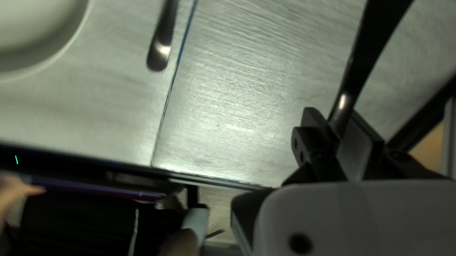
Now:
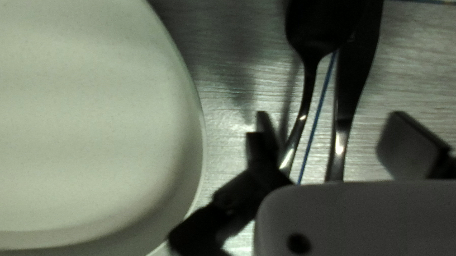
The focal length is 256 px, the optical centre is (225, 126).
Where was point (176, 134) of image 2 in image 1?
out of view
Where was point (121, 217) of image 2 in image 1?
[20, 35]
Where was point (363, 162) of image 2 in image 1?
[231, 40]
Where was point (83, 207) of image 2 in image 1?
out of view
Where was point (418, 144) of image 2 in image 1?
on the gripper
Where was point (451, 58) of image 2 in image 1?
out of view
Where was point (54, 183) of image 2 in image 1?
out of view
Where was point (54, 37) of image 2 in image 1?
out of view
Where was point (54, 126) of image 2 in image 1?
out of view
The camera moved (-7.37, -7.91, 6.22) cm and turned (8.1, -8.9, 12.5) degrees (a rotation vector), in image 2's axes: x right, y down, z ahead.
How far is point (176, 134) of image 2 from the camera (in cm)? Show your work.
Match in image 1: out of view, so can't triangulate
Estimated depth ≈ 16.4 cm
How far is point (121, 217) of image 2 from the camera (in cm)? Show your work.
Match in image 1: (20, 35)
Lens distortion: small
Corrected for the turn = (20, 35) rotated by (-8.1, 8.9, -12.5) degrees = (74, 117)
Shift in y = 117 − 217 = -100 px
Pixels from centre = 117 − 126 = -9 px
Depth = (focal length × move down − pixels from centre × move ahead) ÷ shift = (256 × (-7.91) − (-9) × 6.22) ÷ (-100) = (-2024.96 − (-55.98)) ÷ (-100) = -1968.98 ÷ (-100) = 19.7 cm
